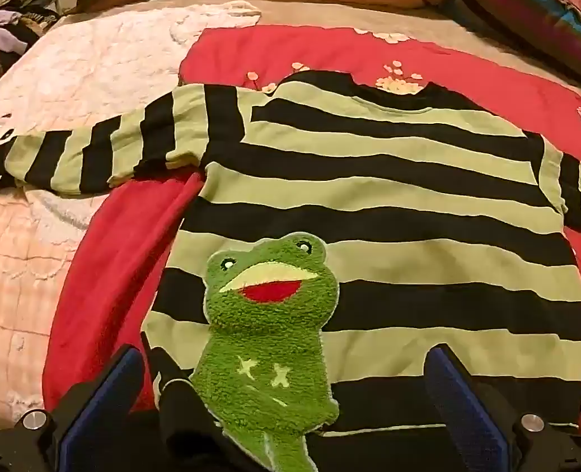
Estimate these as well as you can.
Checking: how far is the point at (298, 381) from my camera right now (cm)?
24.2cm
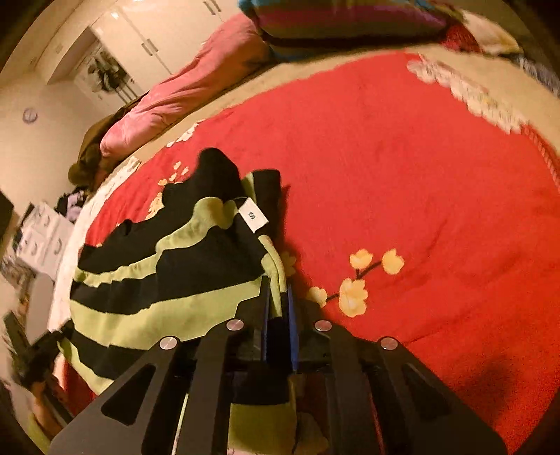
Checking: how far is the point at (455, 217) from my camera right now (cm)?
11.3cm
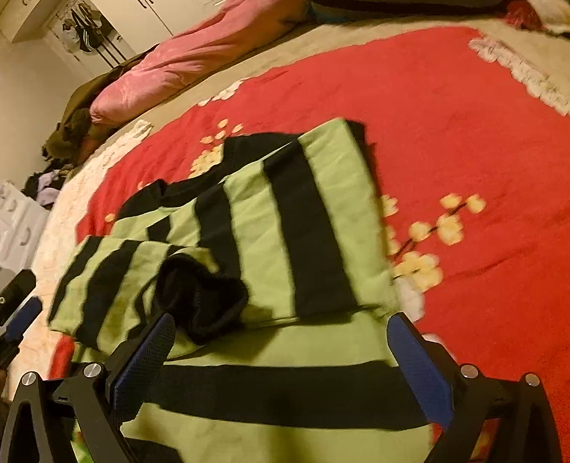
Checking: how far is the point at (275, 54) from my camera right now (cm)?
52.9cm
